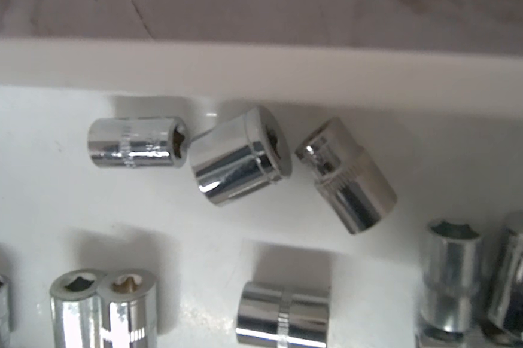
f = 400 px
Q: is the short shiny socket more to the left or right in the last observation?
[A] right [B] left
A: A
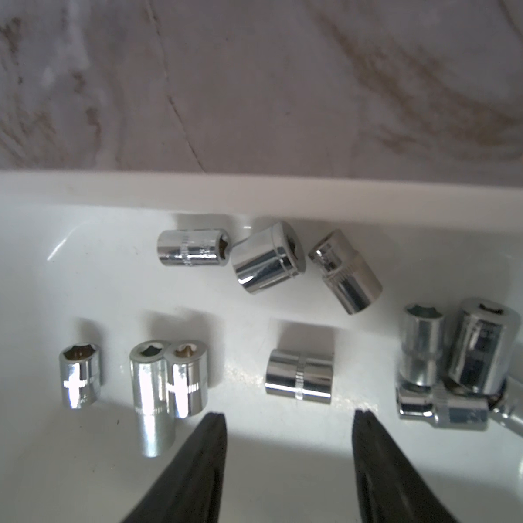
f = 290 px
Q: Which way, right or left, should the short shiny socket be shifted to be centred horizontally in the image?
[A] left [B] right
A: A
